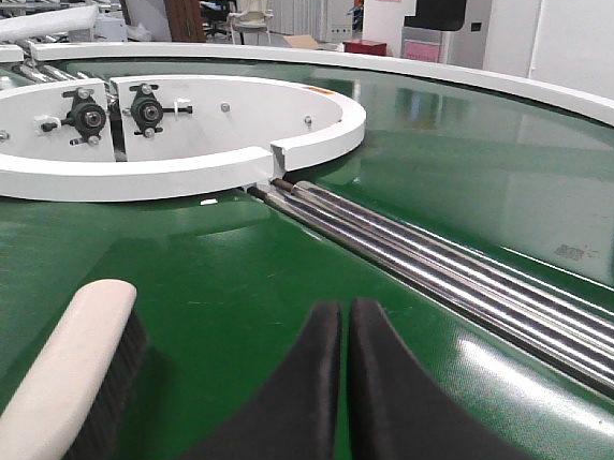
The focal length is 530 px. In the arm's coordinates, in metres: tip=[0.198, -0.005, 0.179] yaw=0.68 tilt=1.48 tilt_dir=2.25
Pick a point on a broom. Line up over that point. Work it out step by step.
Broom: pixel (64, 385)
Going straight down, the gripper lands at: (337, 429)
Error right in the image ≈ -0.126 m
Error up in the image ≈ 0.098 m
Image right, in the arm's axes = (cos(yaw), sin(yaw)) = (cos(0.68), sin(0.68)) = (0.778, 0.629)
Image up, in the arm's axes = (-sin(yaw), cos(yaw)) = (-0.629, 0.778)
Move = error right × image right + error up × image up = -0.126 × (0.778, 0.629) + 0.098 × (-0.629, 0.778) = (-0.160, -0.003) m
New position = tip + move = (0.198, -0.005) + (-0.160, -0.003) = (0.038, -0.008) m
Distance to move = √((-0.160)² + (-0.003)²) = 0.160 m
Lined up already (within 0.02 m)? 0.160 ≥ 0.02, so no
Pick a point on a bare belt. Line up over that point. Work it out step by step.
Bare belt: pixel (236, 278)
Going straight down, the gripper lands at: (337, 429)
Error right in the image ≈ -0.079 m
Error up in the image ≈ 0.290 m
Image right, in the arm's axes = (cos(yaw), sin(yaw)) = (cos(0.68), sin(0.68)) = (0.778, 0.629)
Image up, in the arm's axes = (-sin(yaw), cos(yaw)) = (-0.629, 0.778)
Move = error right × image right + error up × image up = -0.079 × (0.778, 0.629) + 0.290 × (-0.629, 0.778) = (-0.244, 0.176) m
New position = tip + move = (0.198, -0.005) + (-0.244, 0.176) = (-0.046, 0.171) m
Distance to move = √((-0.244)² + 0.176²) = 0.301 m
Lined up already (within 0.02 m)? 0.301 ≥ 0.02, so no
